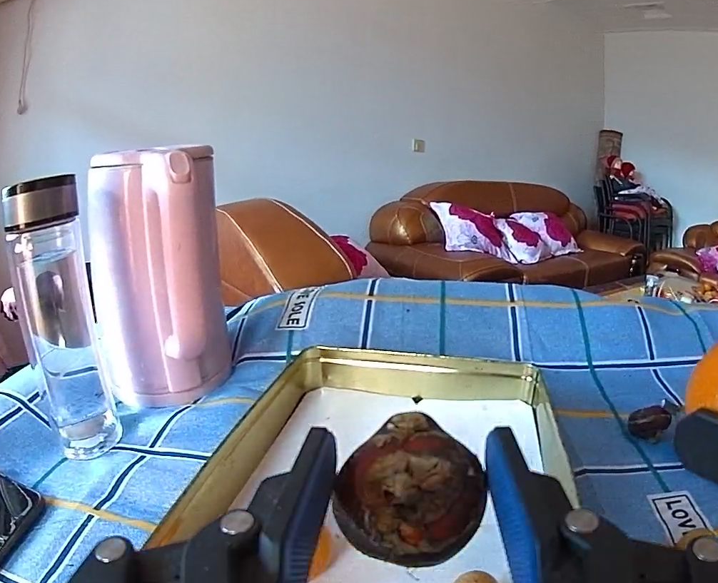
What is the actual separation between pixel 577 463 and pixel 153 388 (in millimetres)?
360

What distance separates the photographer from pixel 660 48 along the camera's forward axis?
3.185 metres

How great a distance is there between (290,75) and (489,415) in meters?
2.526

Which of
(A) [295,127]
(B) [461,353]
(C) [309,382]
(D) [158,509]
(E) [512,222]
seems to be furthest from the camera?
(E) [512,222]

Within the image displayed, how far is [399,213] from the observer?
2.680 metres

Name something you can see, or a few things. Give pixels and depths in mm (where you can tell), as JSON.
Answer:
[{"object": "water bottle", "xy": [59, 312]}, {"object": "gold-rimmed tray", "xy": [416, 360], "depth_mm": 349}, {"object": "pink kettle", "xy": [155, 277], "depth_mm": 334}]

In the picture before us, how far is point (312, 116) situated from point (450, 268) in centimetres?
125.4

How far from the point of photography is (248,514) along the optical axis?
78 mm

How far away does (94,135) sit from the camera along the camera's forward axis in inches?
75.08

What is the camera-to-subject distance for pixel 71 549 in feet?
0.626

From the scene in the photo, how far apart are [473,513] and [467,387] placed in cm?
24.9

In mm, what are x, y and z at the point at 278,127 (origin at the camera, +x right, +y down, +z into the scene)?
(-488, -968, 2426)

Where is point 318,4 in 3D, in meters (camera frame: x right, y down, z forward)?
(-0.304, -1.799, 2.305)

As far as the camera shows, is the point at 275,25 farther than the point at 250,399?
Yes

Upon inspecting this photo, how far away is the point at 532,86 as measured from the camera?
3.328 metres

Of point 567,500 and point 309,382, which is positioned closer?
point 567,500

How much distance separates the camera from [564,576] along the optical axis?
0.058m

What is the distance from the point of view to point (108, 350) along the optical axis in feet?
1.186
